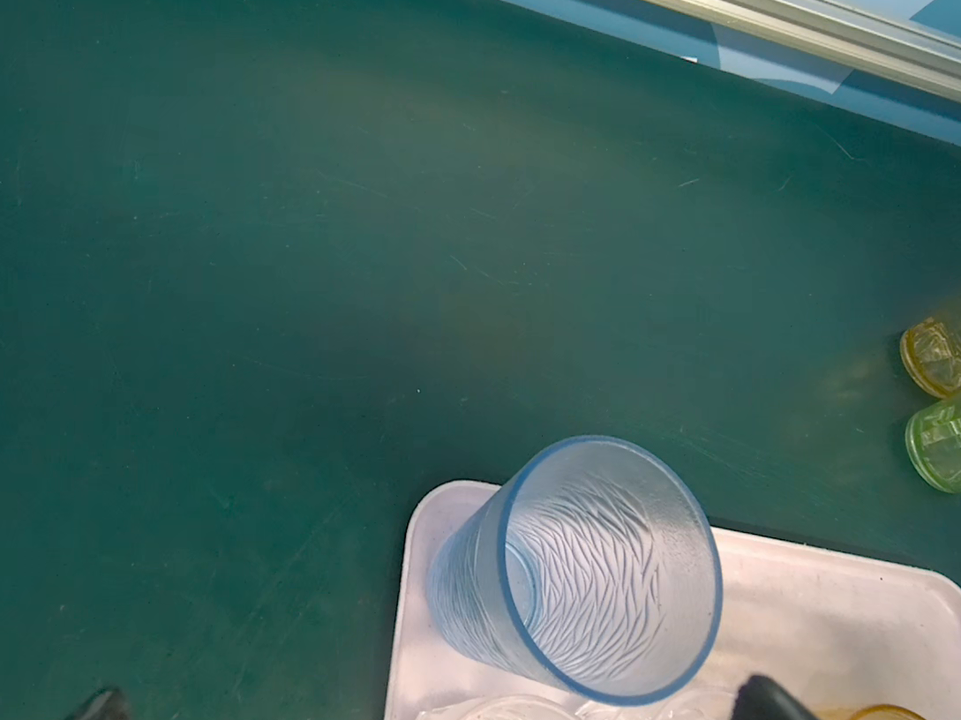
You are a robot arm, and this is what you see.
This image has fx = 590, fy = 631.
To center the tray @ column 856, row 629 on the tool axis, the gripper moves 269 mm to the right and 212 mm down.
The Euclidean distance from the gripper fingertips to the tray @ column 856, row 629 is 396 mm.
